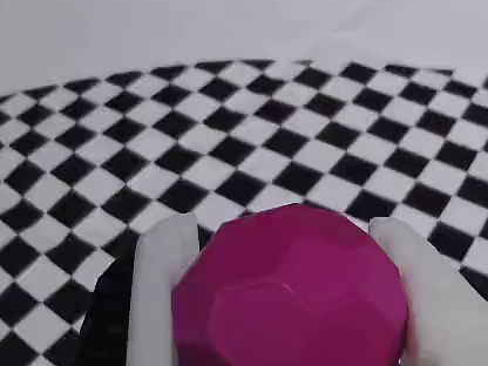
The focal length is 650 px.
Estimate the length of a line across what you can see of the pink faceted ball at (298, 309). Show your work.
Actual size ~ 3.4 cm
Edge pixels: (173, 309), (407, 309)
Size in the image = 407 - 173 = 234 px
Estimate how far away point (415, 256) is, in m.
0.098
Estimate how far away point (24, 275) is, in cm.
26.3
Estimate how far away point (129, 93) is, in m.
0.380
